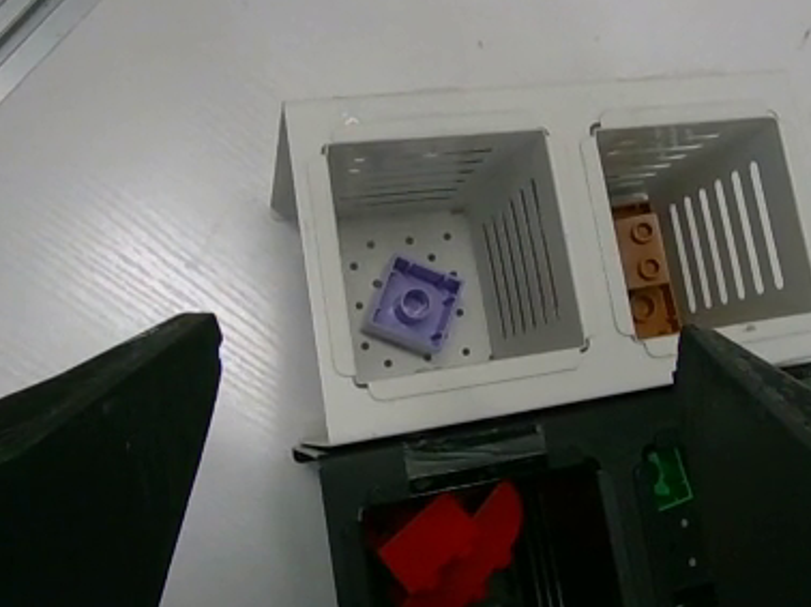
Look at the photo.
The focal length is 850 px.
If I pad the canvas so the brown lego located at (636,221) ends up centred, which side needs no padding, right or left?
left

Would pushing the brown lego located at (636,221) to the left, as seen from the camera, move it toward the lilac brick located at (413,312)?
yes

